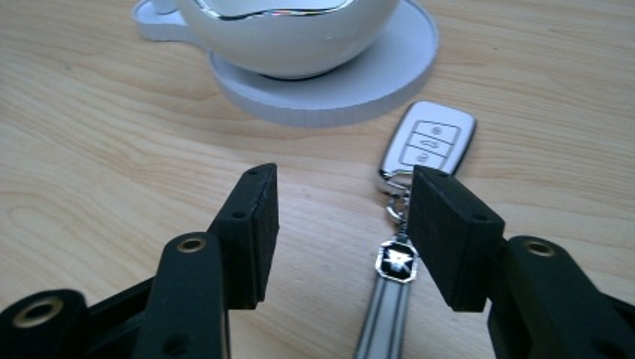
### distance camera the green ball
I don't see a green ball.

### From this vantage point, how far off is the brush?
I can't find the brush in this picture.

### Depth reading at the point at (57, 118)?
Roughly 22.7 cm.

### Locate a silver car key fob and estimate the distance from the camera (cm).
(429, 142), 17.0 cm

